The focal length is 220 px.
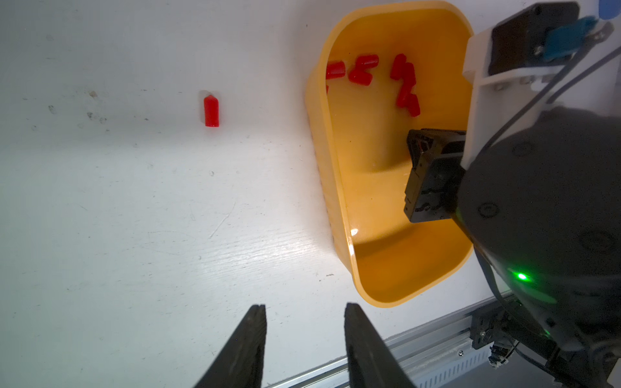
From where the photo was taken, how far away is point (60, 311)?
178 millimetres

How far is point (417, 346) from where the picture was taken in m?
0.34

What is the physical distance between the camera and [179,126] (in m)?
0.18

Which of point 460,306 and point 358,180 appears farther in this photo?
point 460,306

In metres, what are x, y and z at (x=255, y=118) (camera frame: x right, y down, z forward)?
(-0.048, -0.064, 0.203)

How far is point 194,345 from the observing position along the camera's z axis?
0.722ft

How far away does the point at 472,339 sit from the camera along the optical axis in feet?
1.25

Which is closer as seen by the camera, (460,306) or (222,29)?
(222,29)

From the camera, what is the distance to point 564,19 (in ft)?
0.40

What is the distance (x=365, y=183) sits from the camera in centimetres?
25.4

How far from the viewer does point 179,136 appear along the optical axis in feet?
0.61

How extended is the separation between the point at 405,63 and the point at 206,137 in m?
0.22

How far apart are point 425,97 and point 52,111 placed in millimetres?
332

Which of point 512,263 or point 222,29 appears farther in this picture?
point 222,29

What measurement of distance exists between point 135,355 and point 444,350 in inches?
17.26

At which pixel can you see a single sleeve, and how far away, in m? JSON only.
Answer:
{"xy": [212, 110], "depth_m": 0.185}

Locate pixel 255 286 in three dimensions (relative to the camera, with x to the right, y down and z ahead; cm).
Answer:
(-5.5, 9.5, 23.1)

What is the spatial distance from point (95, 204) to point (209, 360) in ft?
0.59

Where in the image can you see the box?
(339, 188)
